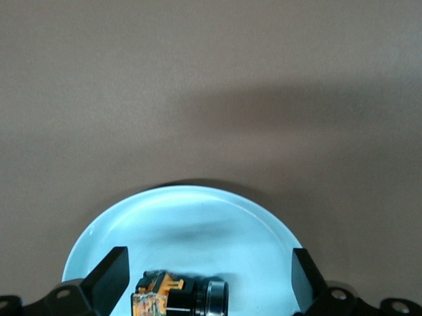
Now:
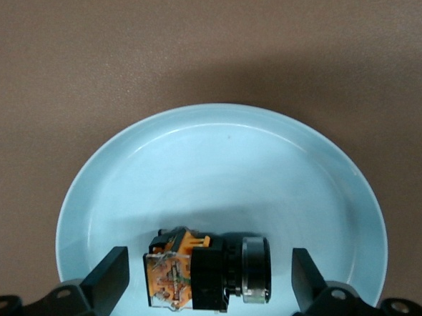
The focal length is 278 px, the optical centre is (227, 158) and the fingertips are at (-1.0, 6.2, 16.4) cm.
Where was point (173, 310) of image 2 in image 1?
out of view
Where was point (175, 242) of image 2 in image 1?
[156, 284]
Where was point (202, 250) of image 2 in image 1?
[176, 292]
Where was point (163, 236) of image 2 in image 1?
[147, 278]
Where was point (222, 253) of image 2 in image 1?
[191, 294]
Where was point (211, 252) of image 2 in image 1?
[183, 294]
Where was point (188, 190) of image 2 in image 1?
[169, 242]
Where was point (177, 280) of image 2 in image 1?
[155, 315]
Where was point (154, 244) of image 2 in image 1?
[140, 285]
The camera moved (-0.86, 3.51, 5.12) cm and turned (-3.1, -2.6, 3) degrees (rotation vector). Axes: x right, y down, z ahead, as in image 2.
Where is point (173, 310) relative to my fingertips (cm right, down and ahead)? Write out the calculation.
Match in image 1: out of view, so can't triangulate
Depth: about 15.0 cm
Right of the camera = (x - centre x) * depth / focal length = (173 - 227) * 15.0 / 278 = -2.9 cm
Down from the camera = (y - centre y) * depth / focal length = (310 - 158) * 15.0 / 278 = 8.2 cm
From the fingertips = (right, down, depth) - fingertips = (-2.9, 8.2, 15.0) - (-1.0, 6.2, 16.4) = (-1.9, 2.0, -1.4) cm
If I closed now, would that point be between the fingertips? no
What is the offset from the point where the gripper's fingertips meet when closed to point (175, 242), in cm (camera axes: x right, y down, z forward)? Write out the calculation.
Match in image 1: (156, 284)
Lens distortion: small
With the camera's turn undone = (156, 284) rotated by (3.1, 2.6, -3) degrees = (177, 268)
Disparity in y = 268 - 242 = 26 px
Pixels from centre = 268 - 158 = 110 px
Depth = (focal length * move down - pixels from centre * move ahead) / disparity = (278 * 3.51 - 110 * 5.12) / 26 = (975.78 - 563.2) / 26 = 412.58 / 26 = 15.9 cm
Right of the camera = (x - centre x) * depth / focal length = (175 - 227) * 15.9 / 278 = -3.0 cm
Down from the camera = (y - centre y) * depth / focal length = (242 - 158) * 15.9 / 278 = 4.8 cm
From the fingertips = (right, down, depth) - fingertips = (-3.0, 4.8, 15.9) - (-1.0, 6.2, 16.4) = (-2.0, -1.4, -0.5) cm
If I closed now, would that point be between the fingertips? maybe
